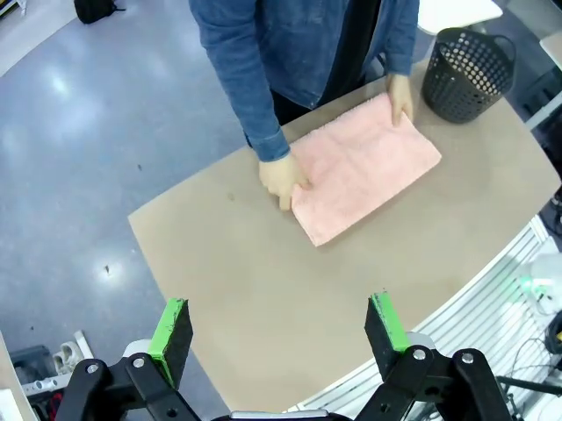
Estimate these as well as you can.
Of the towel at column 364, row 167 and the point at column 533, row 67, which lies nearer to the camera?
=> the towel at column 364, row 167
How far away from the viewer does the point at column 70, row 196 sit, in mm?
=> 1713mm
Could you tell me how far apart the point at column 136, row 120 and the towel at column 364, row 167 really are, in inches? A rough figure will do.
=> 65in
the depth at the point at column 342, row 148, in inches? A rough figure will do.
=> 30in
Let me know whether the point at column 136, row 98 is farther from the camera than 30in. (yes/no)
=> yes
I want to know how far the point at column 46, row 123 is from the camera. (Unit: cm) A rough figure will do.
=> 188cm
